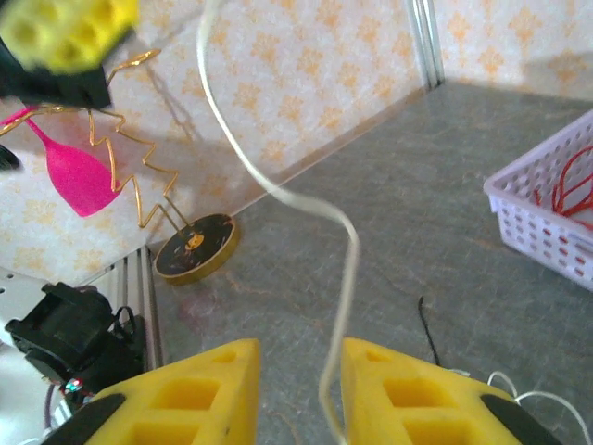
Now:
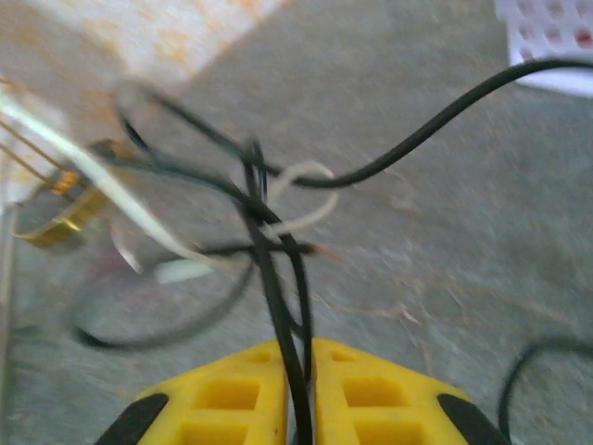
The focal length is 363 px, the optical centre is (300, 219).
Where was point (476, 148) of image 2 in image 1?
[475, 279]
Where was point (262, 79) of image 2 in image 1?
[341, 193]
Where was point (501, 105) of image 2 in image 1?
[494, 254]
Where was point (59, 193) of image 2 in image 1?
[190, 249]
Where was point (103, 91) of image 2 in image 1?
[221, 176]
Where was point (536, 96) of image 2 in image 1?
[514, 254]
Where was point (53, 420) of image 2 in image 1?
hidden
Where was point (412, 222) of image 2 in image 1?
[432, 317]
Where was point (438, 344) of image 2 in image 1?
hidden
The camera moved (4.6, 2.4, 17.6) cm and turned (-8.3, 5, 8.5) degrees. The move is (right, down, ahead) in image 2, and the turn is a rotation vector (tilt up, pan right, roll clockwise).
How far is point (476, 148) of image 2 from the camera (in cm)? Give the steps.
Match in image 1: (475, 279)
Lens distortion: small
With the camera's turn undone = (475, 279) rotated by (8.3, -5, -8.5) degrees = (439, 202)
Parallax in y = 202 − 148 = 54 px
Pixels from centre = 202 − 219 = -17 px
Depth = (focal length × move down − pixels from centre × move ahead) / parallax = (363 × 2.4 − (-17) × 17.6) / 54 = (871.2 − (-299.2)) / 54 = 1170.4 / 54 = 21.7 cm
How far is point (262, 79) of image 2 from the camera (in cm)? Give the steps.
Match in image 1: (341, 193)
Lens distortion: small
With the camera's turn undone = (341, 193) rotated by (8.3, -5, -8.5) degrees = (301, 136)
Parallax in y = 136 − 79 = 57 px
Pixels from centre = 136 − 219 = -83 px
Depth = (focal length × move down − pixels from centre × move ahead) / parallax = (363 × 2.4 − (-83) × 17.6) / 57 = (871.2 − (-1460.8)) / 57 = 2332 / 57 = 40.9 cm
